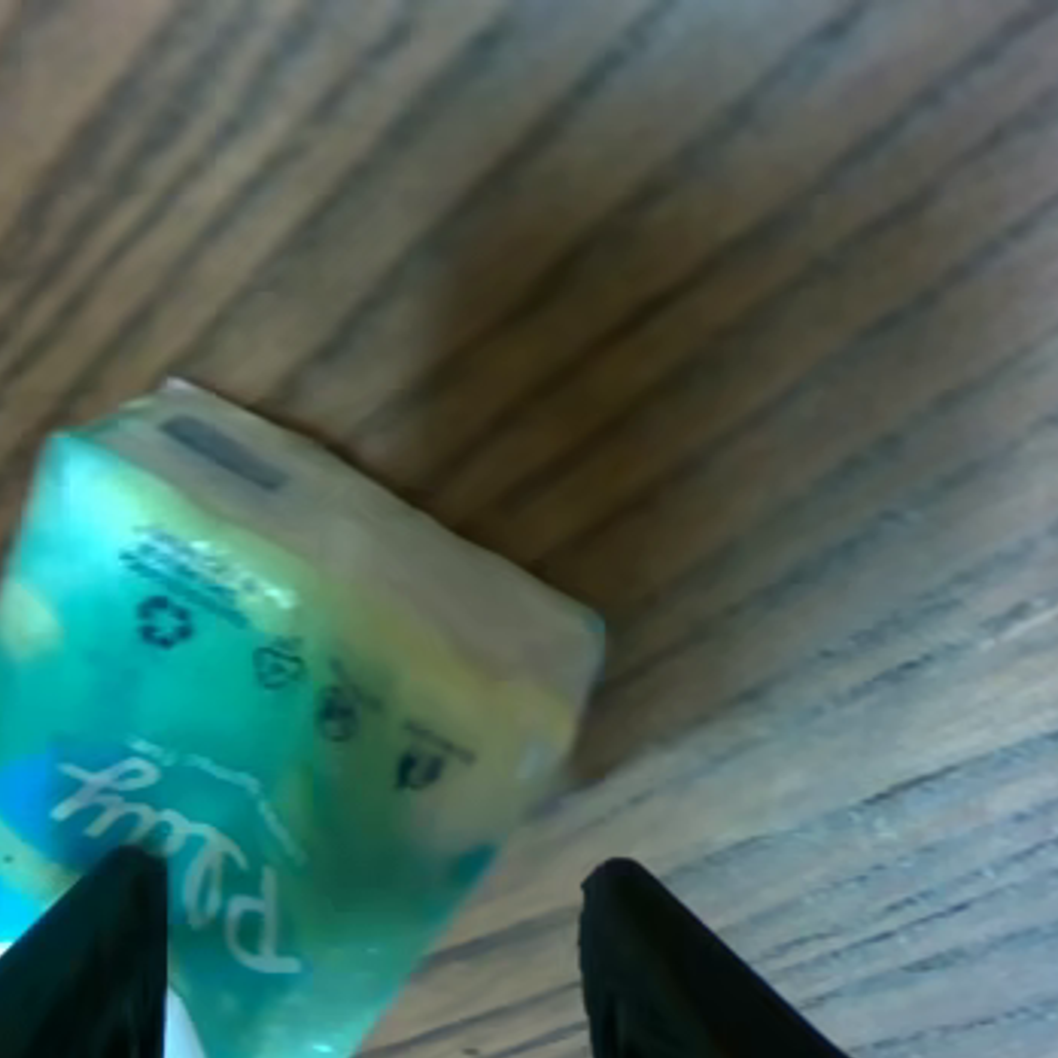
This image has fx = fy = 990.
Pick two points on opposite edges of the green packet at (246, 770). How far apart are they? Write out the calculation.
Physical span ≈ 5.3 cm
Opposite edges: (171, 986), (351, 470)
Span in pixels = √((351 - 171)² + (986 - 470)²) = 546 px
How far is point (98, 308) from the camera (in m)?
0.10
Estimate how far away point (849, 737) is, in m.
0.10
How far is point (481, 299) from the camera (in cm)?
9.4
